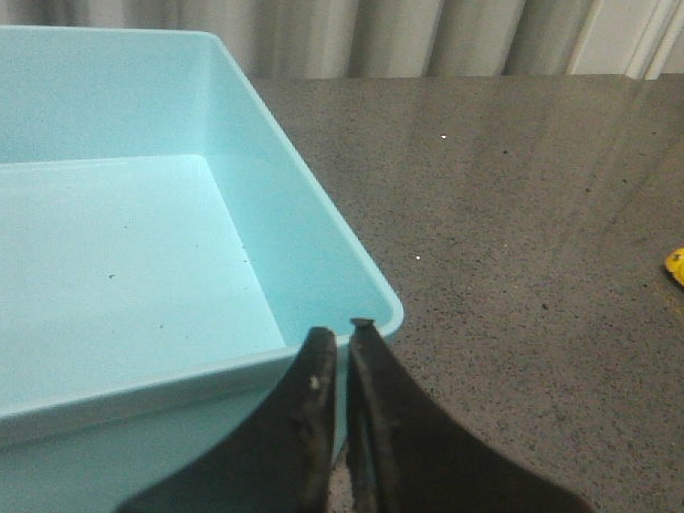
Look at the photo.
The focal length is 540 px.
Q: Distance of the point at (387,297) from the lens?
A: about 7.9 inches
Q: Distance of the point at (118,451) from the lens?
A: about 6.8 inches
Q: Distance of the point at (608,306) from the lens?
A: about 15.6 inches
Q: Distance of the point at (470,470) from the lens?
A: about 2.4 inches
Q: Distance of the point at (83,354) from the lens?
A: about 11.1 inches
